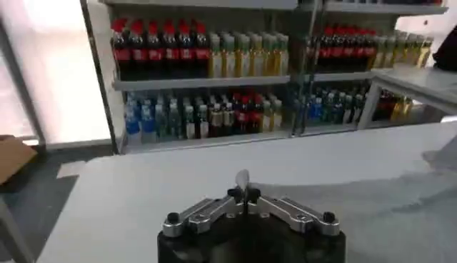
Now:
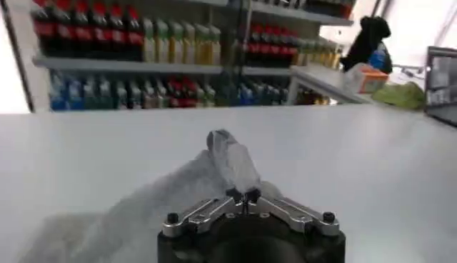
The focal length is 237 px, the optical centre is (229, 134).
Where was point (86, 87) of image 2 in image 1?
[156, 107]
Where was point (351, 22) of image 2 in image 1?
[444, 9]
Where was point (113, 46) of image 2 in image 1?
[182, 64]
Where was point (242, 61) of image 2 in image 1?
[313, 69]
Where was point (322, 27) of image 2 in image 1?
[402, 19]
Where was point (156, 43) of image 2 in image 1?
[222, 58]
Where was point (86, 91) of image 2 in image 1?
[156, 110]
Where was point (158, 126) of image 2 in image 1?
[264, 167]
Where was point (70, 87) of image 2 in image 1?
[142, 108]
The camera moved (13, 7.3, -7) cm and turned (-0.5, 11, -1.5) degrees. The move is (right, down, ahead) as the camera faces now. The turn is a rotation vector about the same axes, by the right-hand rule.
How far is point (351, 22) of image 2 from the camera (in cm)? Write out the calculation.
In image 1: (444, 9)
Lens distortion: small
Corrected for the turn = (444, 9) rotated by (0.5, -11, 1.5) degrees = (376, 28)
Shift in x = 376 - 351 = 25 px
Pixels from centre = 376 - 229 = 147 px
Depth = (focal length * move right - pixels from centre * move ahead) / shift = (237 * 13 - 147 * (-7)) / 25 = (3081 - (-1029)) / 25 = 4110 / 25 = 164.4 cm
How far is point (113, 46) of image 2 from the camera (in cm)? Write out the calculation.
In image 1: (182, 64)
Lens distortion: small
Corrected for the turn = (182, 64) rotated by (0.5, -11, 1.5) degrees = (134, 56)
Shift in x = 134 - 113 = 21 px
Pixels from centre = 134 - 229 = -95 px
Depth = (focal length * move right - pixels from centre * move ahead) / shift = (237 * 13 - (-95) * (-7)) / 21 = (3081 - 665) / 21 = 2416 / 21 = 115.0 cm
